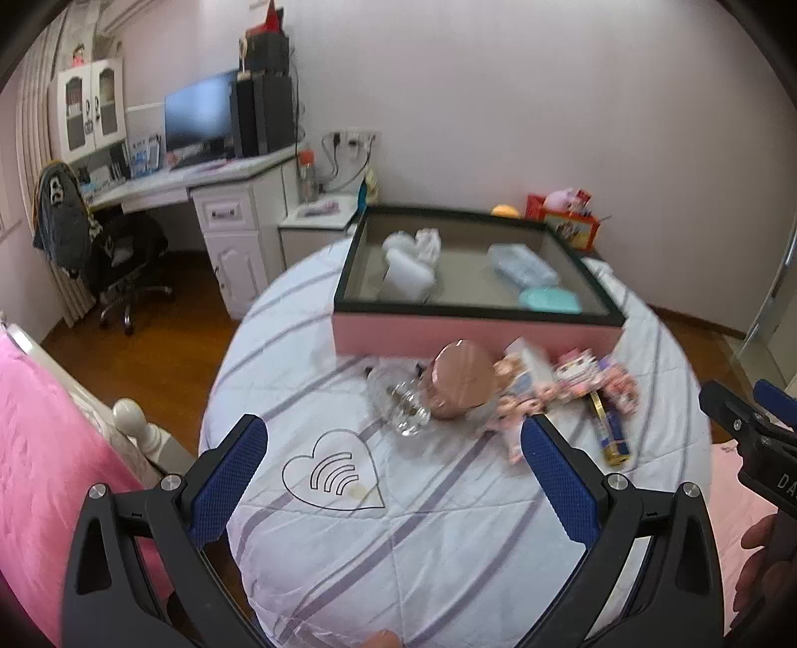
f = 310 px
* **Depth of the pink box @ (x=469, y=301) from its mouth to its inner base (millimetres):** 51
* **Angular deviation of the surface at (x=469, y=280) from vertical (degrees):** 89
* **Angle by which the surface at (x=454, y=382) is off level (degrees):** 24
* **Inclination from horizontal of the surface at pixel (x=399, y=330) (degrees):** 89
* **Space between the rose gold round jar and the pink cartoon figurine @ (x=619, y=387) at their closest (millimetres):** 117
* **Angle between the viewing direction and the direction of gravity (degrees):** 50
